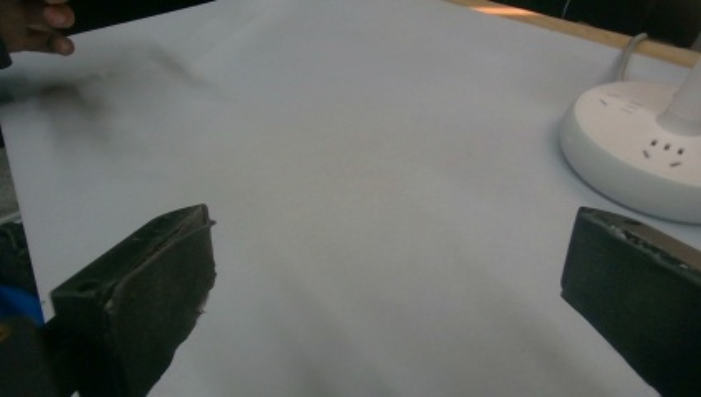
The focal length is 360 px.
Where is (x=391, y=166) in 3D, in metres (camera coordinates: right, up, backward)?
(0.028, 0.022, -0.248)

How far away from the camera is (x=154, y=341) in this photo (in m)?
0.065

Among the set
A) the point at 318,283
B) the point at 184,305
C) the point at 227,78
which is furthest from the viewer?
the point at 227,78

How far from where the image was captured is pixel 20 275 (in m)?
0.198

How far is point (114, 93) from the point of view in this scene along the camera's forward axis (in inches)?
13.24

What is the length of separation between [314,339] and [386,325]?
0.034 metres

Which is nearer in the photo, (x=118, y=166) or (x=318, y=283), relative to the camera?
(x=318, y=283)

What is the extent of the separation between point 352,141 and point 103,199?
0.572 feet

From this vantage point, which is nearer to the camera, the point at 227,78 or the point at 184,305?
the point at 184,305

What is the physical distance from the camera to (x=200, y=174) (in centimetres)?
25.0

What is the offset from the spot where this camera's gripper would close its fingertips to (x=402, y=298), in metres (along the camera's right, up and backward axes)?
(0.017, -0.043, -0.065)

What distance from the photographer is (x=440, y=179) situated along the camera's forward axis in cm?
23.6

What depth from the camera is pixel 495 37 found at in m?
0.391

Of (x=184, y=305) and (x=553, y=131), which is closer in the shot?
(x=184, y=305)

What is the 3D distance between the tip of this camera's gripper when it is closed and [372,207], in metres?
0.109

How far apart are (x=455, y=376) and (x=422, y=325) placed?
25 mm

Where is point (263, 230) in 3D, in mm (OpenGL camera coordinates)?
(-51, -19, -212)

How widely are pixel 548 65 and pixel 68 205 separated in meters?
0.410

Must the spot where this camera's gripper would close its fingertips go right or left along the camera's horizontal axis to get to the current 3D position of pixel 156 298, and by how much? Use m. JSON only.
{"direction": "left", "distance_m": 0.045}

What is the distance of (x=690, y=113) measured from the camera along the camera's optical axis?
20.3 cm

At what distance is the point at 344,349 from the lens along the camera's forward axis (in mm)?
161

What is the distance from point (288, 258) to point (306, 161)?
0.274 feet

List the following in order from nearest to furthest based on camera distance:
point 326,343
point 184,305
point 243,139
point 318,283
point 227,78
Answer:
1. point 184,305
2. point 326,343
3. point 318,283
4. point 243,139
5. point 227,78

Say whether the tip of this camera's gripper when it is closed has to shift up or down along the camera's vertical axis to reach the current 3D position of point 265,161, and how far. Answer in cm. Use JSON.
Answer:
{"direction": "up", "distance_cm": 3.3}

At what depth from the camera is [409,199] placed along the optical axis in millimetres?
225

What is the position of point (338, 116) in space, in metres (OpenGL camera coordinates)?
(-0.010, 0.067, -0.294)

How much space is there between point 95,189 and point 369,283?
0.199 m
